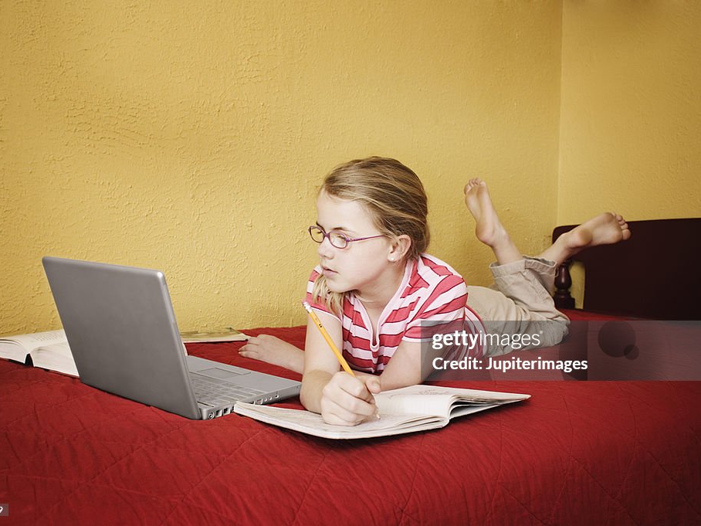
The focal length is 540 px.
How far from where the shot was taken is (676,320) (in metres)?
1.70

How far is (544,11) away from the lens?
7.15 feet

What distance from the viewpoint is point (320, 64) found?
167 cm

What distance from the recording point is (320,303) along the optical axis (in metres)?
1.03

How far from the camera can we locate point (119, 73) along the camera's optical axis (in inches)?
53.1

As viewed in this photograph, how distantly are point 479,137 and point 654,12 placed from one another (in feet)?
2.30

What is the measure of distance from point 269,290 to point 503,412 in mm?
960

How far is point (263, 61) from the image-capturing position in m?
1.56

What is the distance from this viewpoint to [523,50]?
7.01ft

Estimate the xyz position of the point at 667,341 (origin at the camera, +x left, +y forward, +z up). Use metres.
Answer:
(-0.78, 1.35, -0.19)

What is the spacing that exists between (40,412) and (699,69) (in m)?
2.02

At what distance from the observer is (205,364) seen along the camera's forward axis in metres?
1.06

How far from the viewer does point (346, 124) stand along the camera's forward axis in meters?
1.74

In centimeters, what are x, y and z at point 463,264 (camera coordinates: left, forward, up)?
(-43, 207, -1)

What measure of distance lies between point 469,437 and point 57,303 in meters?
0.63

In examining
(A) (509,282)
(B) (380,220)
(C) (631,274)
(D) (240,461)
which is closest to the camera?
(D) (240,461)

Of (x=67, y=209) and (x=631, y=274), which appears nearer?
(x=67, y=209)

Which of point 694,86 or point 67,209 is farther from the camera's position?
point 694,86

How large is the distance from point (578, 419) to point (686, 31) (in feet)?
5.17

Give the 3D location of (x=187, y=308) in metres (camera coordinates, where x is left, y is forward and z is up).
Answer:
(0.45, 1.51, -0.13)

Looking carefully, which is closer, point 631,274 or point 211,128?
point 211,128

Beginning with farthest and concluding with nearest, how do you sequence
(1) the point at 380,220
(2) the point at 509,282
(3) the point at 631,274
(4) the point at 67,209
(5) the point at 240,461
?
(3) the point at 631,274
(2) the point at 509,282
(4) the point at 67,209
(1) the point at 380,220
(5) the point at 240,461

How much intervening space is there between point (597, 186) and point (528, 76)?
509mm
